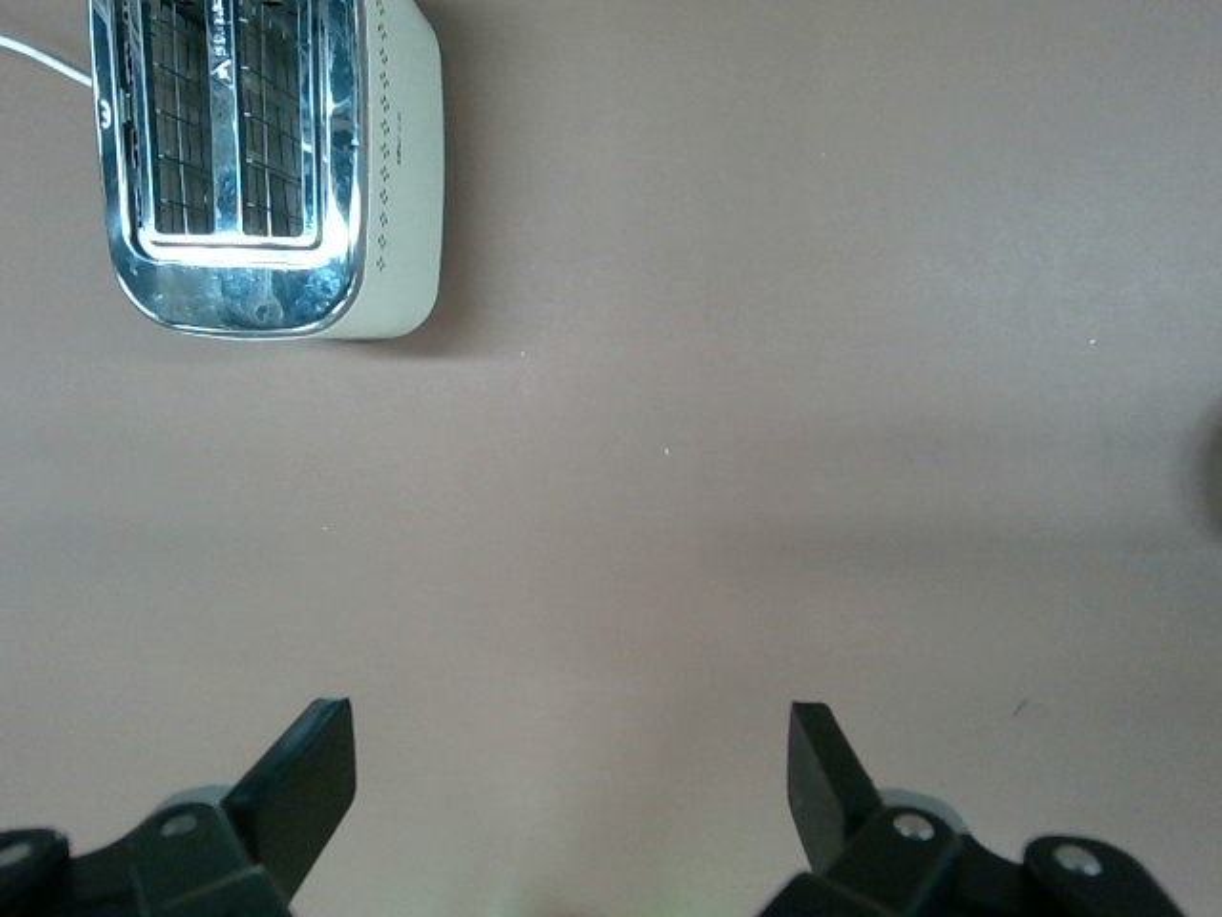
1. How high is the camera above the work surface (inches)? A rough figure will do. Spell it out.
twenty-four inches
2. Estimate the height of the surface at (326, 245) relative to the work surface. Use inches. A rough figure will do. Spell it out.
seven inches
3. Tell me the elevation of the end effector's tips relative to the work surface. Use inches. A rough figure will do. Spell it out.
eighteen inches
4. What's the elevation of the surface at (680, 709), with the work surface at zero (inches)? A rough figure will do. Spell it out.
zero inches
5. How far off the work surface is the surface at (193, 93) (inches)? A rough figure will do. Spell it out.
five inches
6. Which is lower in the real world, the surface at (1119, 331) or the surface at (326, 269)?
the surface at (1119, 331)
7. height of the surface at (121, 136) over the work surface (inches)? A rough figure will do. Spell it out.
seven inches
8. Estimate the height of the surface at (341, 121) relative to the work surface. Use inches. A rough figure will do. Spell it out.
seven inches
